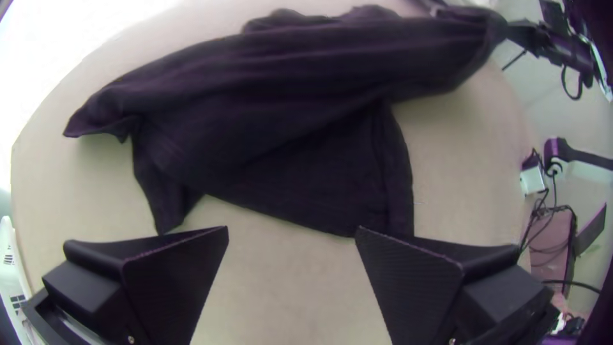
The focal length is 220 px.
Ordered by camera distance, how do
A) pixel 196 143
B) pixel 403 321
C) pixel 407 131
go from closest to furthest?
pixel 403 321 → pixel 196 143 → pixel 407 131

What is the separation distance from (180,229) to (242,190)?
0.074m

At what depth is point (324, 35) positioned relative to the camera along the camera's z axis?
0.191 m

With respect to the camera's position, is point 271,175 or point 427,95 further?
point 427,95

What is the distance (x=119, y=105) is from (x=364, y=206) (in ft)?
0.956

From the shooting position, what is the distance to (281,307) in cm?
18.4

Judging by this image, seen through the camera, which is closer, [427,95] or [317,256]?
[317,256]

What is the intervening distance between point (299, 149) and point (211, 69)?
116 mm

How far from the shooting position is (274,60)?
0.182m

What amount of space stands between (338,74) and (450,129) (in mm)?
203

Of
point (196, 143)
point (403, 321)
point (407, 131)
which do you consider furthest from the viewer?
point (407, 131)

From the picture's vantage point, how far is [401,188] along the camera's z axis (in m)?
0.218

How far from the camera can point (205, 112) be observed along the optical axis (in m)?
0.182

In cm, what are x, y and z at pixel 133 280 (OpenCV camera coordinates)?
(-4.2, 2.8, 4.3)

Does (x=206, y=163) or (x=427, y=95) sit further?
(x=427, y=95)

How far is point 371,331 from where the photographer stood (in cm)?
18.6

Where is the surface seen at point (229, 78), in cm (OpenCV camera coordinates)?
(-5.5, -8.9, 17.9)

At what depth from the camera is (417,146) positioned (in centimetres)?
24.2

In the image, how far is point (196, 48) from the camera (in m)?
0.184

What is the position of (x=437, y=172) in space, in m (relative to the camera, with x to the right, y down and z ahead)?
(0.189, -0.006, 0.238)

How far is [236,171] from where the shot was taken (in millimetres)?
199

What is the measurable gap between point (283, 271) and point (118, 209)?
187 millimetres

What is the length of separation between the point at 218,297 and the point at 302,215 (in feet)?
0.378
